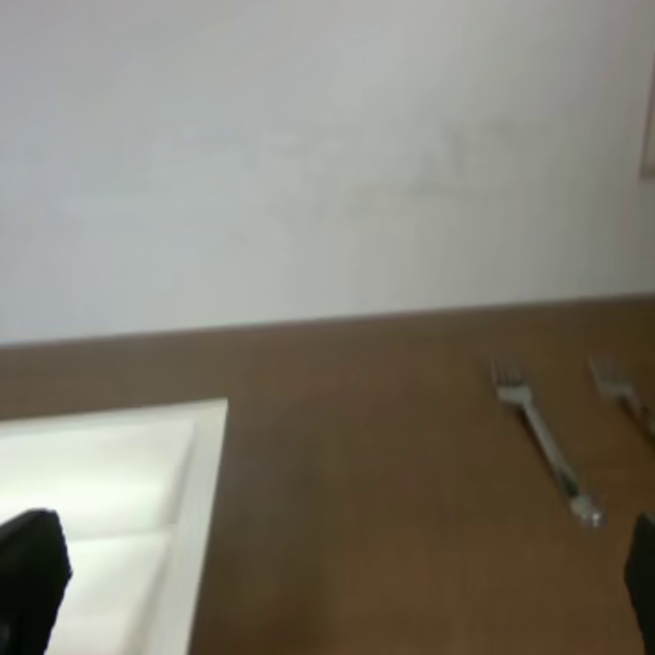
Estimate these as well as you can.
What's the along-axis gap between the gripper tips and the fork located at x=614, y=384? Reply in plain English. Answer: 348 mm more.
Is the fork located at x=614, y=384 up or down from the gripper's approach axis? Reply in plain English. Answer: You'd move down.
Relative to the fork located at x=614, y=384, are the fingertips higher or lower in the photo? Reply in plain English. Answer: In the photo, the fingertips appear lower than the fork located at x=614, y=384.
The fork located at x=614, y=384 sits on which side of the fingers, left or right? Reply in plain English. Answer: My answer: right.
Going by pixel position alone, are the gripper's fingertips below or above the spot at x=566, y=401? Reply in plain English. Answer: In the photo, the gripper's fingertips are below the spot at x=566, y=401.
